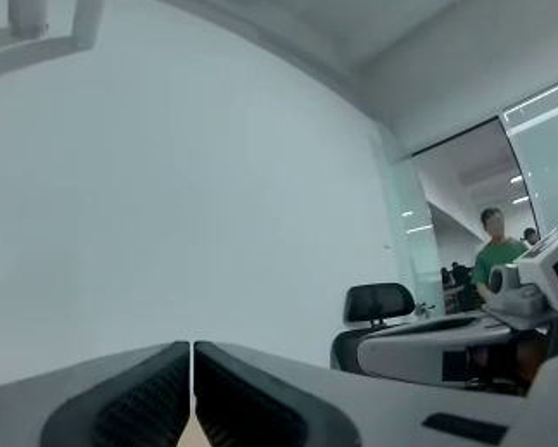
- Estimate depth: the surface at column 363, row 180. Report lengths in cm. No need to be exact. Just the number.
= 182
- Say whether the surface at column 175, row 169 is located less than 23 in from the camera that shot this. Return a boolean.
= false
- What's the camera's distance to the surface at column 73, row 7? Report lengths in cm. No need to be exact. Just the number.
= 64
